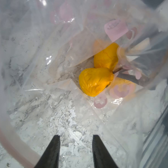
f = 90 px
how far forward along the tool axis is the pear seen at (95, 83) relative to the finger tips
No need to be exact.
0.13 m along the approach axis.
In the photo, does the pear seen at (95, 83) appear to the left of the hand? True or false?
False
